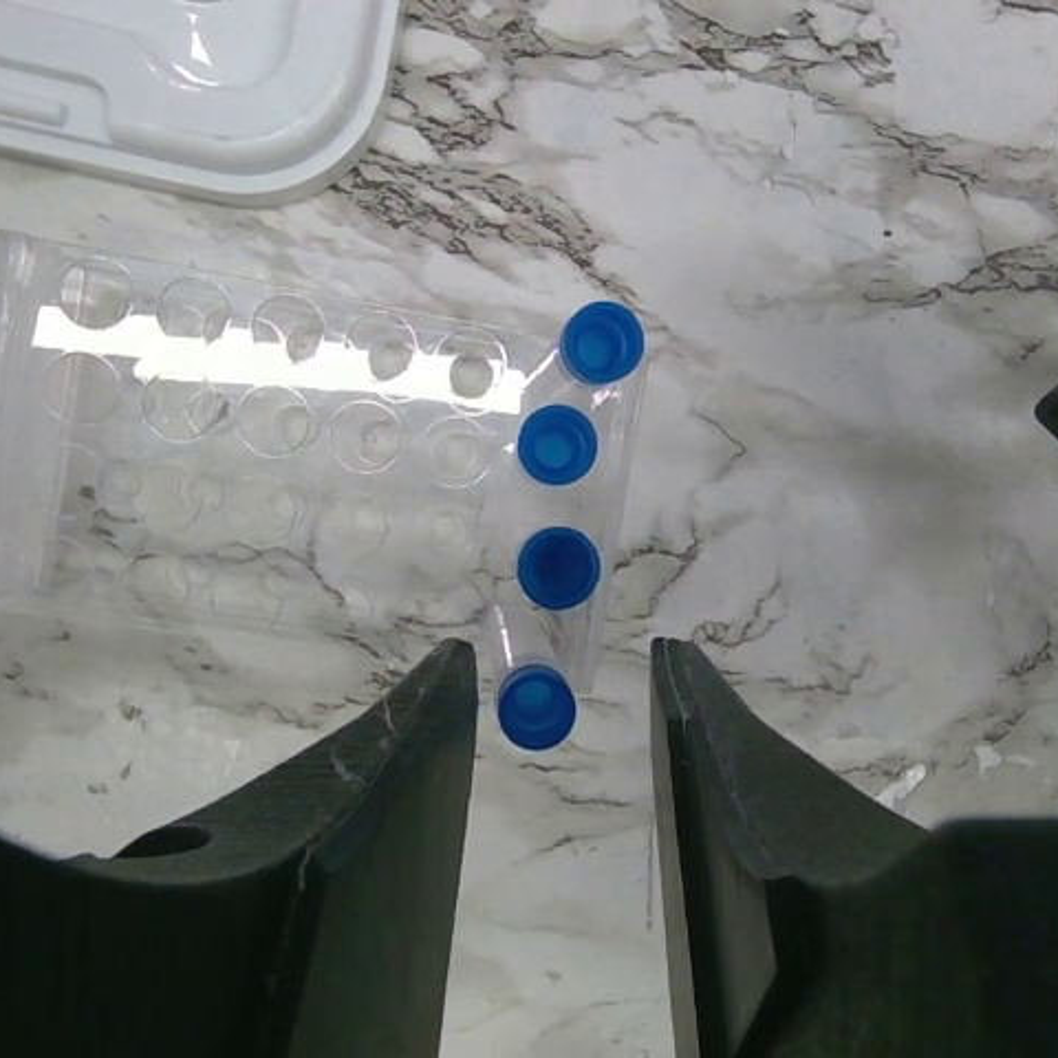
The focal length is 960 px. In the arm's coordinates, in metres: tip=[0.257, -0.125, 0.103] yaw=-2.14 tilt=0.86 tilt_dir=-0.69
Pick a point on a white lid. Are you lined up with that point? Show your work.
White lid: pixel (199, 98)
Where the gripper would land if lowered vertically: (529, 607)
Gap right in the image ≈ -0.073 m
Gap up in the image ≈ 0.115 m
Image right, in the arm's axes = (cos(yaw), sin(yaw)) = (cos(-2.14), sin(-2.14)) = (-0.539, -0.842)
Image up, in the arm's axes = (-sin(yaw), cos(yaw)) = (0.842, -0.539)
Move = gap right × image right + gap up × image up = -0.073 × (-0.539, -0.842) + 0.115 × (0.842, -0.539) = (0.136, -0.001) m
Goal = tip + move = (0.257, -0.125) + (0.136, -0.001) = (0.393, -0.126) m
Length of the move = √(0.136² + (-0.001)²) = 0.136 m
Lined up (within 0.02 m)? 0.136 ≥ 0.02, so no
